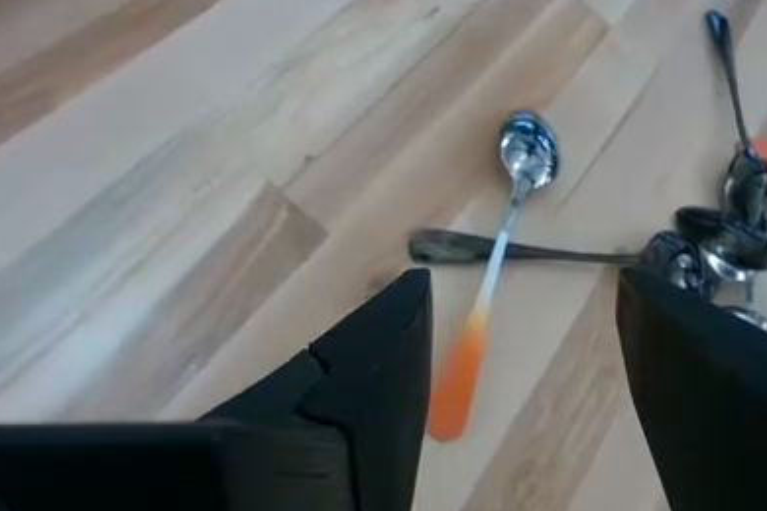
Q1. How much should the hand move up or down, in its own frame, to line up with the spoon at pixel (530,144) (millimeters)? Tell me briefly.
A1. Move 51 mm down.

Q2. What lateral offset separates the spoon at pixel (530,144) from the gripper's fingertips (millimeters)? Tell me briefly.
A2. Just about 25 mm right.

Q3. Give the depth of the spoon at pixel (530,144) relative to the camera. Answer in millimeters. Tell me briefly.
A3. I'd say 381 mm.

